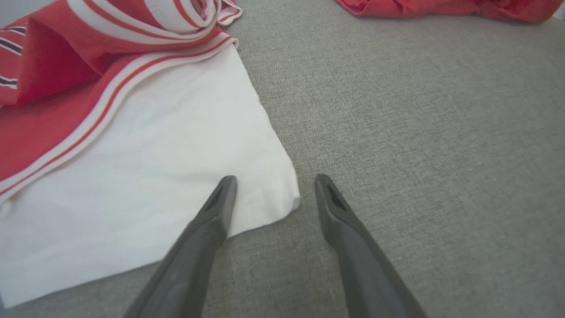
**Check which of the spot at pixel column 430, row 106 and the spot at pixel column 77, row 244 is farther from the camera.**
spot at pixel column 430, row 106

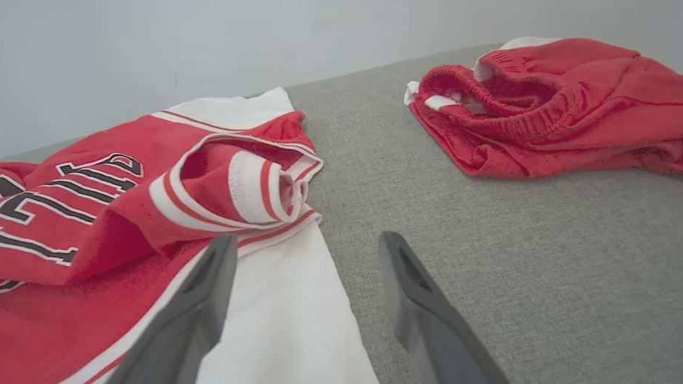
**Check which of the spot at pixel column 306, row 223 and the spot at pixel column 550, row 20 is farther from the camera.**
spot at pixel column 550, row 20

